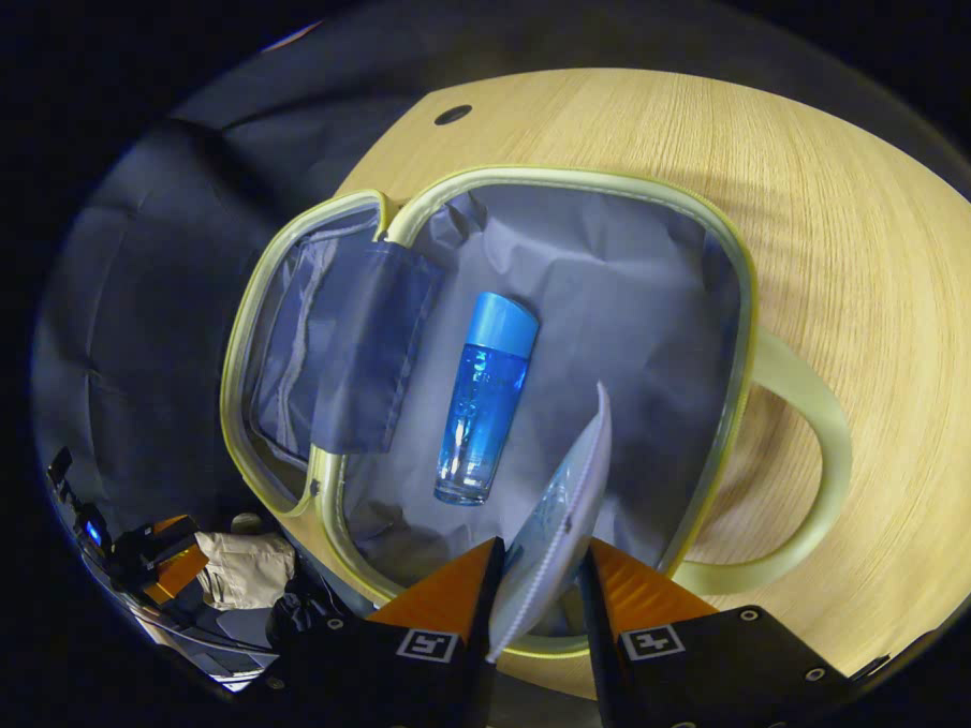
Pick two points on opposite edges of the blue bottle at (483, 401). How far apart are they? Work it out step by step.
Physical size ≈ 4.0 cm
Endpoints: (453, 393), (514, 409)
Size in pixels = √((514 - 453)² + (409 - 393)²) = 63 px
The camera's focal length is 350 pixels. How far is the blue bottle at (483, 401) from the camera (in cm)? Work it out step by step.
Distance = focal length · physical size / size in pixels = 350 · 4.0 / 63 = 22.2 cm
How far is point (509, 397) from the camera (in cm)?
21.6
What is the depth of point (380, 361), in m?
0.217
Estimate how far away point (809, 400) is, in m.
0.128
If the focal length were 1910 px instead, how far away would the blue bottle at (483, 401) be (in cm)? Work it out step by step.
Distance = focal length · physical size / size in pixels = 1910 · 4.0 / 63 = 121.3 cm
